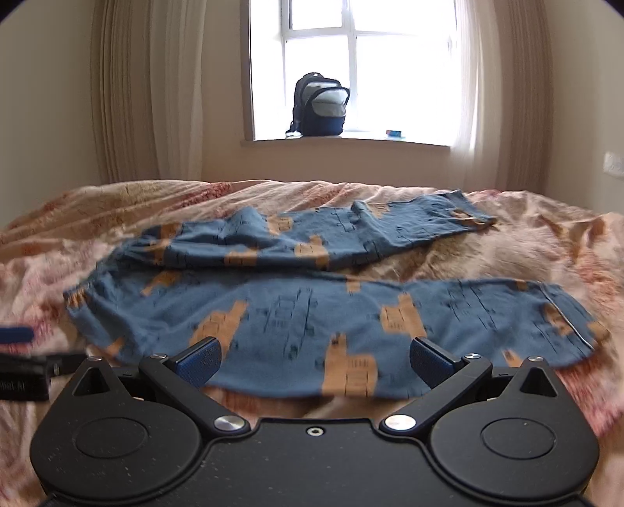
Report the depth value at the spot at 151,65. Report lengths in centimetres.
=> 139
What's the z-distance of the spot at 369,114 from the camera (centimetres)?
=> 202
Say which is nearer to the lens: the spot at 471,61 or the spot at 184,263.
=> spot at 184,263
Work out how far the spot at 488,90 is from the camera's viewpoint. Report lengths in centimetres.
=> 114
How much distance separates the camera from the spot at 318,152 (centimetres)?
=> 166
I'd like the distance from the camera to the spot at 362,180. Report lengths in centimetres.
=> 169
Say how far the spot at 151,65 is from the spot at 184,263. Report lengths in centimetres.
=> 199
